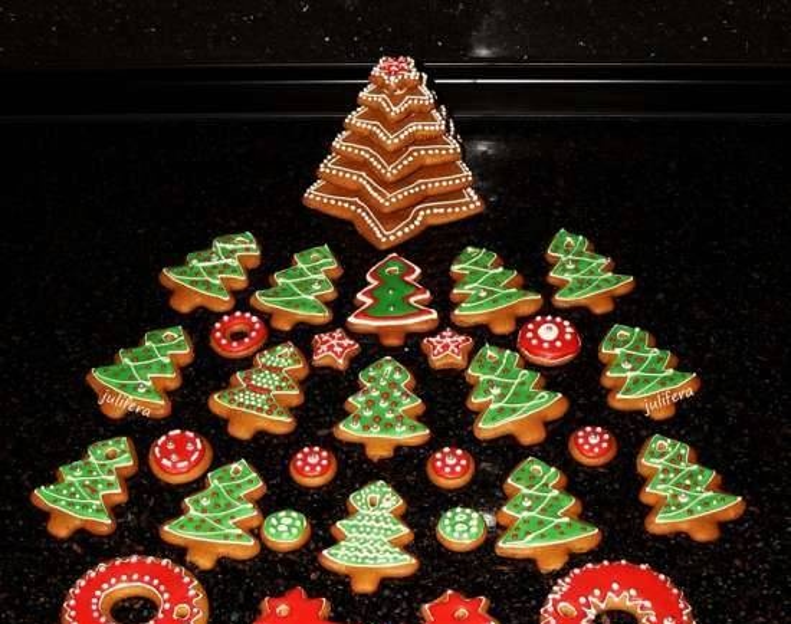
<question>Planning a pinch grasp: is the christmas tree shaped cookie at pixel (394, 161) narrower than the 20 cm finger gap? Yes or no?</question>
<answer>yes</answer>
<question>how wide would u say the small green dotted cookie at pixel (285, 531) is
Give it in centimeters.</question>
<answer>3.5 cm</answer>
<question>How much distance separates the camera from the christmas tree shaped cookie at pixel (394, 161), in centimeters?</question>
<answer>155.7 cm</answer>
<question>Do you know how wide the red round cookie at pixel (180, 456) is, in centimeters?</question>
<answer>4.5 cm</answer>
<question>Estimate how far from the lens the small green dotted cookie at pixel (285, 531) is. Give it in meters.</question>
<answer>1.365 m</answer>
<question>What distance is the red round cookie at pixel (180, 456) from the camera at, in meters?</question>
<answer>1.405 m</answer>
